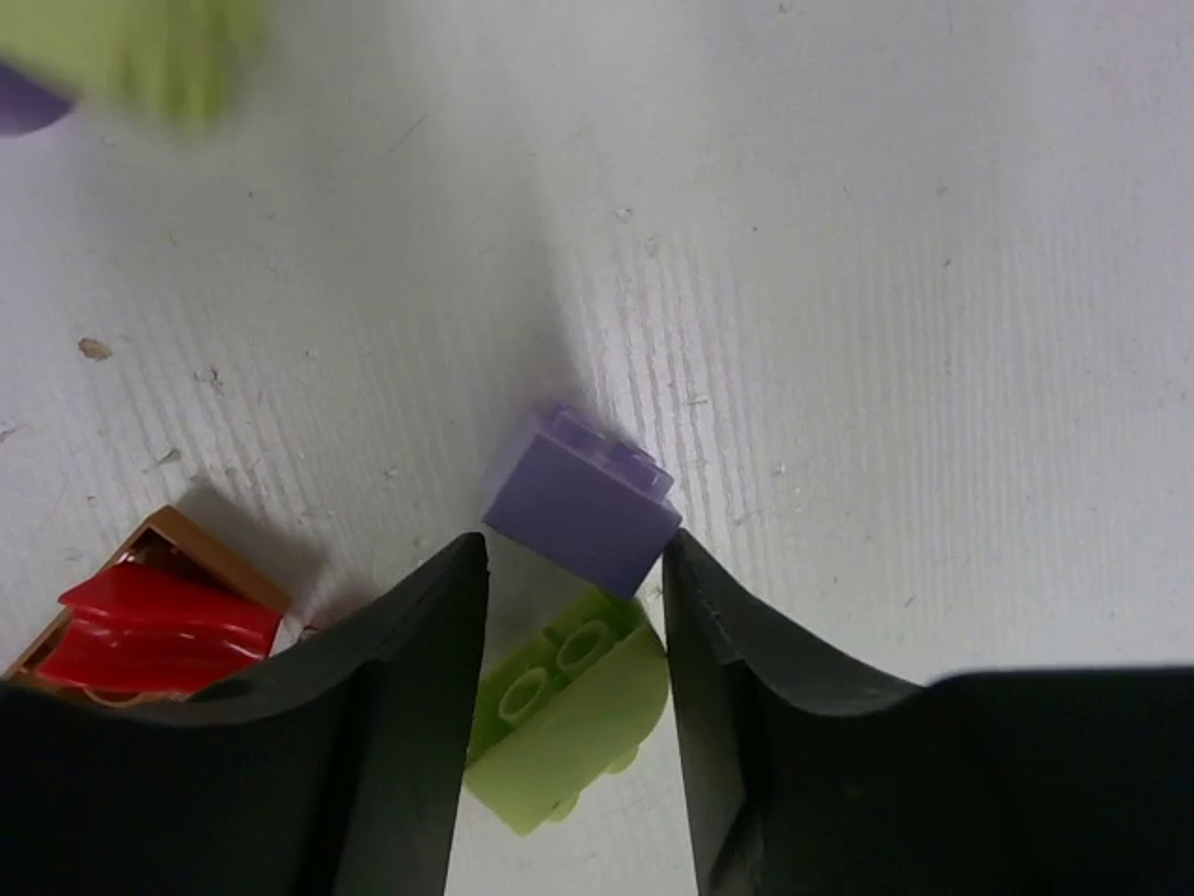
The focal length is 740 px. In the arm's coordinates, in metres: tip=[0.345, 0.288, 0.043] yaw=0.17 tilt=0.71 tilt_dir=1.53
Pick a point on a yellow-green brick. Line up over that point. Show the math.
Yellow-green brick: pixel (568, 710)
Spot straight below the gripper: (574, 548)
Error right in the picture ≈ -0.004 m
Error up in the picture ≈ -0.026 m
Picture right, in the arm's axes = (cos(yaw), sin(yaw)) = (cos(0.17), sin(0.17)) = (0.986, 0.169)
Picture up, in the arm's axes = (-sin(yaw), cos(yaw)) = (-0.169, 0.986)
Move = error right × picture right + error up × picture up = -0.004 × (0.986, 0.169) + (-0.026) × (-0.169, 0.986) = (0.000, -0.026) m
Goal = tip + move = (0.345, 0.288) + (0.000, -0.026) = (0.345, 0.262) m
Length of the move = √(0.000² + (-0.026)²) = 0.026 m
Lined up before the move (within 0.02 m)? 0.026 ≥ 0.02, so no
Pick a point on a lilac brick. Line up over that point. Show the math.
Lilac brick: pixel (579, 499)
Spot straight below the gripper: (574, 548)
Error right in the picture ≈ -0.001 m
Error up in the picture ≈ 0.013 m
Picture right, in the arm's axes = (cos(yaw), sin(yaw)) = (cos(0.17), sin(0.17)) = (0.986, 0.169)
Picture up, in the arm's axes = (-sin(yaw), cos(yaw)) = (-0.169, 0.986)
Move = error right × picture right + error up × picture up = -0.001 × (0.986, 0.169) + 0.013 × (-0.169, 0.986) = (-0.003, 0.013) m
Goal = tip + move = (0.345, 0.288) + (-0.003, 0.013) = (0.342, 0.301) m
Length of the move = √((-0.003)² + 0.013²) = 0.013 m
Lined up before the move (within 0.02 m)? 0.013 < 0.02, so yes
